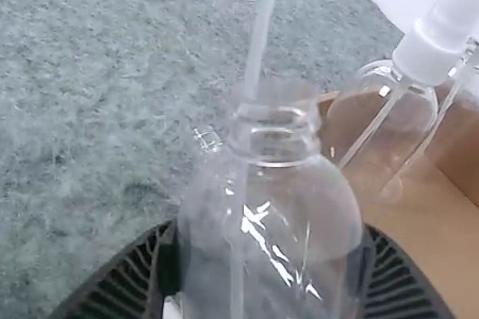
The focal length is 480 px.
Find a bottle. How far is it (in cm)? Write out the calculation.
Location: (292, 230)
Endpoints: (178, 236), (362, 236)
Apparent size = 362 − 178 = 184 px
Real size ≈ 4.8 cm
Distance from the camera = focal length × real size / apparent size = 480 × 4.8 / 184 = 12.5 cm
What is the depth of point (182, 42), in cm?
38.2
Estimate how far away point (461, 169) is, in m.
0.36
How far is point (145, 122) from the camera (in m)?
0.30
